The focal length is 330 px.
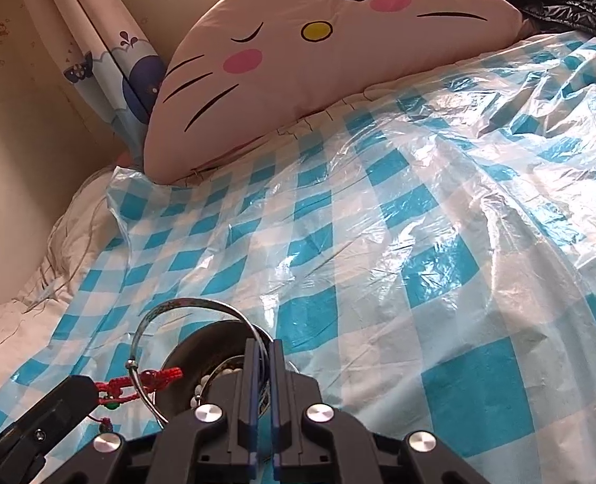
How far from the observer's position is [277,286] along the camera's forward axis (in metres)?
0.315

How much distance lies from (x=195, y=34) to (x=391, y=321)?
86.0 cm

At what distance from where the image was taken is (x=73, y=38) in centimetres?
65.8

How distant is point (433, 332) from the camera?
0.600 ft

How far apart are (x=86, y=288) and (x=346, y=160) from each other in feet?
1.640

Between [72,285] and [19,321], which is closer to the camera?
[19,321]

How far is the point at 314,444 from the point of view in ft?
0.226

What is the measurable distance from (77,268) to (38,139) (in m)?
0.635

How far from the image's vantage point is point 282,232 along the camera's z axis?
1.351ft

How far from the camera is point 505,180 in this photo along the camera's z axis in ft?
0.892

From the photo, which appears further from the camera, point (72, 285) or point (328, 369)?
point (72, 285)

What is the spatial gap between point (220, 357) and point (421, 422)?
15.3cm

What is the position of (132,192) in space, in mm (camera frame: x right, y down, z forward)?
(-374, -120, 670)

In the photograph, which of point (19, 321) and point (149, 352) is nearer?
point (149, 352)

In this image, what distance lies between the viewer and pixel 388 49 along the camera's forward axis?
0.623m

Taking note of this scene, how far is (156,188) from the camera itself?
716 mm

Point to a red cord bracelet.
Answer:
(128, 385)

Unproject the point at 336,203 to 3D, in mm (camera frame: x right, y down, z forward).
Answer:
(49, -49, 410)
